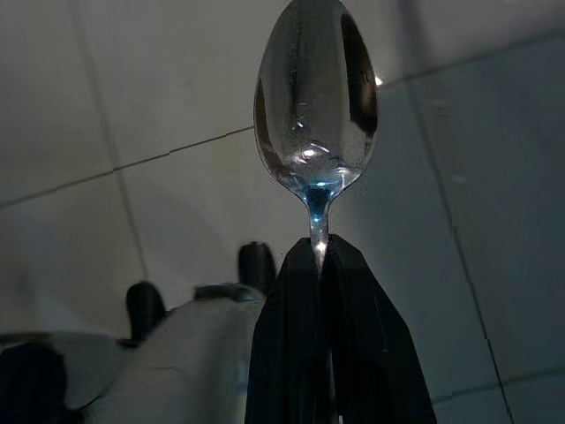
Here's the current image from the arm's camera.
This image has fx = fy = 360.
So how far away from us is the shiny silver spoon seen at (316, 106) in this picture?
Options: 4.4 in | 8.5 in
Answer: 4.4 in
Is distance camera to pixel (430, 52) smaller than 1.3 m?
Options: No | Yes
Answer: Yes
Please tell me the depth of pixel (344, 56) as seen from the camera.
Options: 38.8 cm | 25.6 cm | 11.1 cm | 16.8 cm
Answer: 11.1 cm
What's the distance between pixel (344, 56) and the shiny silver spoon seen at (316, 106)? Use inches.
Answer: 0.7 in
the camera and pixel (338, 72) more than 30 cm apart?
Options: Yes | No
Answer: No
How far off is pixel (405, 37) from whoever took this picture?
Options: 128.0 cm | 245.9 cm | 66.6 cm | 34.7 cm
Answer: 66.6 cm
